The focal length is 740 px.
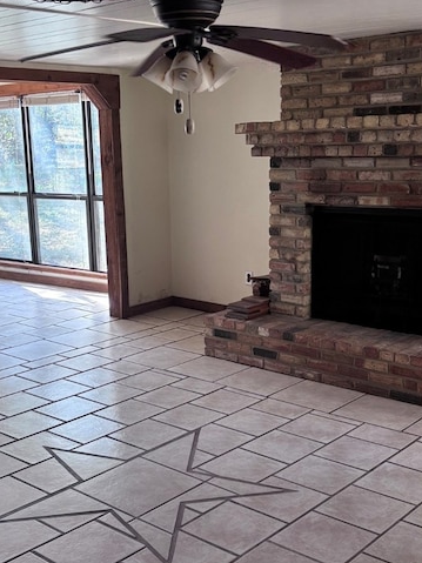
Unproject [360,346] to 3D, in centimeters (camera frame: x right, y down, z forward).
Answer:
(90, 39, 447)

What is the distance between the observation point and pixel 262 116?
19.3 ft

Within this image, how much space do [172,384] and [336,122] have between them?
1.96 meters

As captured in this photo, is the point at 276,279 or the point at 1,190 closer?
the point at 276,279

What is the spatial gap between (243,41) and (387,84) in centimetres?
183

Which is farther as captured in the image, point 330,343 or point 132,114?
point 132,114

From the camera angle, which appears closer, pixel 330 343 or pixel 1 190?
pixel 330 343

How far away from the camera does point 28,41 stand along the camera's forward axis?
431cm

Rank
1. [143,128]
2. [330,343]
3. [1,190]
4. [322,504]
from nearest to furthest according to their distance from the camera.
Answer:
[322,504] → [330,343] → [143,128] → [1,190]

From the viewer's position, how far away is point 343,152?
473 centimetres

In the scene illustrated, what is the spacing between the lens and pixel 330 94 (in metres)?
4.72

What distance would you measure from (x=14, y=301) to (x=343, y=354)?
3788mm

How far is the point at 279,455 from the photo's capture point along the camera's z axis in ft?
11.9

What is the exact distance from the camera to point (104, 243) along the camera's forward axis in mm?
7498

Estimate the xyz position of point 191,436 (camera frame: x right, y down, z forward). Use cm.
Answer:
(-11, 82, 386)

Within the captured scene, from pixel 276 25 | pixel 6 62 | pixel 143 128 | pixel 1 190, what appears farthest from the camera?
pixel 1 190

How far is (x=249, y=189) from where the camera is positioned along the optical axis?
6071 mm

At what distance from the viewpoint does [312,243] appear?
16.7ft

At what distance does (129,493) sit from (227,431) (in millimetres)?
819

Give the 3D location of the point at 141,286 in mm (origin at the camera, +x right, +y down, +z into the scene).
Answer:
(-621, 43, 6575)

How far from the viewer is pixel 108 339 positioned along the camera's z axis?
18.9ft

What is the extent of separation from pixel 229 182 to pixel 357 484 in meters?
3.41

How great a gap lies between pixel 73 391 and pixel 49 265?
3691 mm
